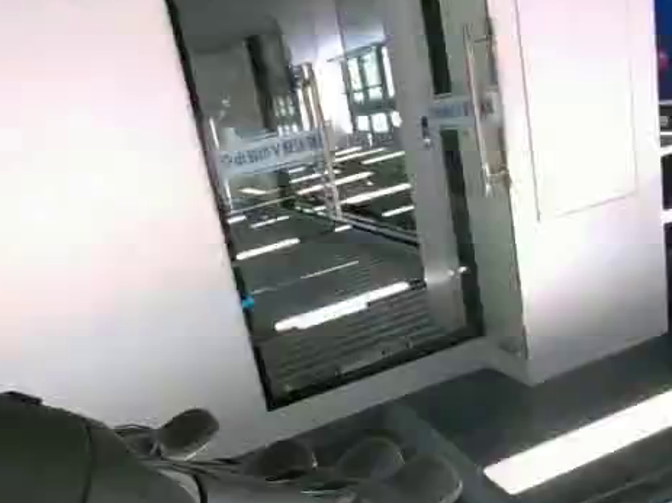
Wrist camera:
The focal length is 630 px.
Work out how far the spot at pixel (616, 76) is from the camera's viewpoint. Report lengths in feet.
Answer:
10.2 ft
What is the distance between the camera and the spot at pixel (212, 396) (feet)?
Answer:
9.6 ft
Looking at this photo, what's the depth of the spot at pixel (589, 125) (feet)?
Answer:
10.2 ft
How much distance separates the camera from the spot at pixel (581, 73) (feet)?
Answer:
10.0 ft
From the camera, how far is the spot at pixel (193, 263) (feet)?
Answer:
9.2 ft
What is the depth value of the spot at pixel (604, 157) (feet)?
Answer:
10.4 ft
